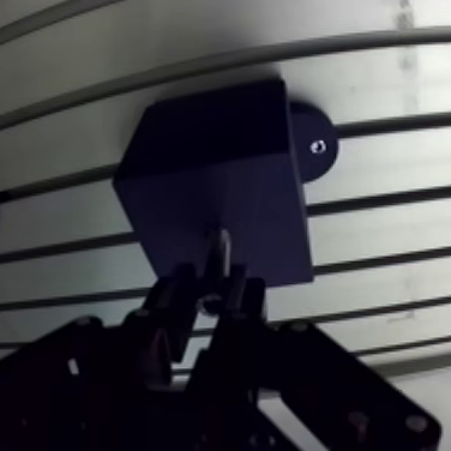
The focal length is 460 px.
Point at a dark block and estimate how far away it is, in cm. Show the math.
Location: (205, 180)
Edges: (125, 208), (298, 179)
Size in pixels = √((298 - 125)² + (208 - 179)²) = 175 px
Actual size ≈ 7.4 cm
Depth = focal length × actual size / size in pixels = 460 × 7.4 / 175 = 19.5 cm
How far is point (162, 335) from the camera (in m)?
0.132
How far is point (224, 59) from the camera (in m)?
0.225
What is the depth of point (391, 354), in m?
0.377
